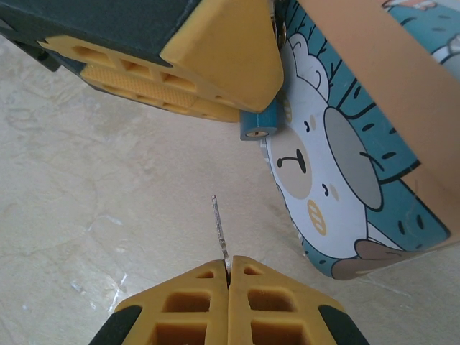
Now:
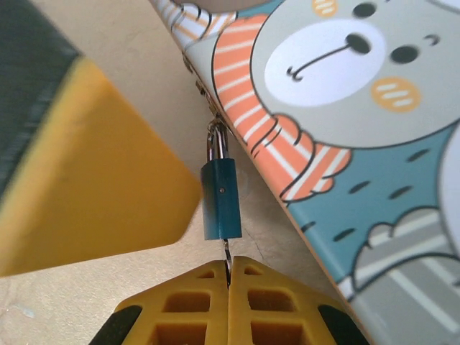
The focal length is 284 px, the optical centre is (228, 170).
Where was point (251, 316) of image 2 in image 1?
on the gripper
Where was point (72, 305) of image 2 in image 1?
[155, 217]
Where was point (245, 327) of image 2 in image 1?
on the gripper
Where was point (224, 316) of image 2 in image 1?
on the gripper
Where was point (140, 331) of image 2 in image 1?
on the gripper
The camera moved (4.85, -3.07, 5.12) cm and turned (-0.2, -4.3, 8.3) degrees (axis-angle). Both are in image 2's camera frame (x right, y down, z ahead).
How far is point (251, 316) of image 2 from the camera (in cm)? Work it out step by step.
In image 1: it moves with the camera, so can't triangulate
Depth by eye: about 6.0 cm
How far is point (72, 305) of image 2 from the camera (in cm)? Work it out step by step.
In image 1: (155, 217)
Lens distortion: small
With the camera's turn undone = (155, 217) rotated by (0.2, 4.3, -8.3) degrees = (185, 224)
Disparity in x = 185 - 72 = 113 px
Pixels from centre = 185 - 228 = -43 px
Depth = (focal length * move right - pixels from centre * move ahead) / disparity = (284 * 4.85 - (-43) * 5.12) / 113 = (1377.4 - (-220.16)) / 113 = 1597.56 / 113 = 14.1 cm
